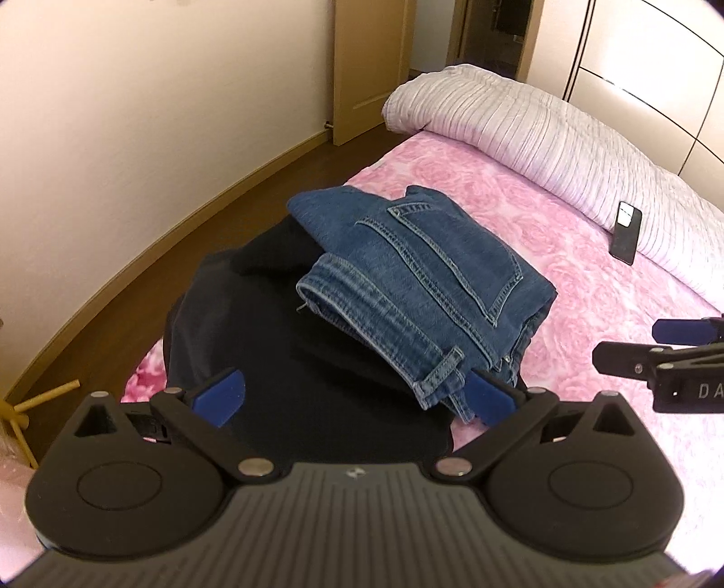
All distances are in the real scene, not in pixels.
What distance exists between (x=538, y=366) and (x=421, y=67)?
2925mm

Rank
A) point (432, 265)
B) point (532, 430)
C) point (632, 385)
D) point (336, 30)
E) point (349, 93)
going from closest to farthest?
point (532, 430) < point (432, 265) < point (632, 385) < point (336, 30) < point (349, 93)

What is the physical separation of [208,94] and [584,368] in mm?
1378

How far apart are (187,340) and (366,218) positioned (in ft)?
0.797

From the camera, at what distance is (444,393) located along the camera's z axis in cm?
24.7

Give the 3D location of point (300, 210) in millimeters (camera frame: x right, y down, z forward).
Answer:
(-63, -92, 364)

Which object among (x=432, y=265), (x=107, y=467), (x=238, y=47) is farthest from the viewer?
(x=238, y=47)

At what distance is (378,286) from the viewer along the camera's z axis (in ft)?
0.887

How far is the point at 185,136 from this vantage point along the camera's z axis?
40.61 inches

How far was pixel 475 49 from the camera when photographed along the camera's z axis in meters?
2.334

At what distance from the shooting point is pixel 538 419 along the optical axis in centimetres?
7.3

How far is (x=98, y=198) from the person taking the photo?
854 millimetres

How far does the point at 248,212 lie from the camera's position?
140.9cm

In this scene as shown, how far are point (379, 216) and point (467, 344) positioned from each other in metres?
0.146

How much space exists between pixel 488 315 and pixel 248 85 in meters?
1.312

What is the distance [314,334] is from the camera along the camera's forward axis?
28.4cm

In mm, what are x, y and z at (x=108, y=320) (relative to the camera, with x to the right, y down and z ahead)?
(-963, 109, 1042)

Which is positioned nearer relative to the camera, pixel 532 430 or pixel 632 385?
pixel 532 430

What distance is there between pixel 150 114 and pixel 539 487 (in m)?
1.257

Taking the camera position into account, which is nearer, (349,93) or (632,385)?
(632,385)

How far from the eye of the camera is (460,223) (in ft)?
1.261

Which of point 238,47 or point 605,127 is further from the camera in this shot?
point 238,47

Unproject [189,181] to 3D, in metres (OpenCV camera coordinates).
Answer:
(-0.664, -0.440, 1.169)
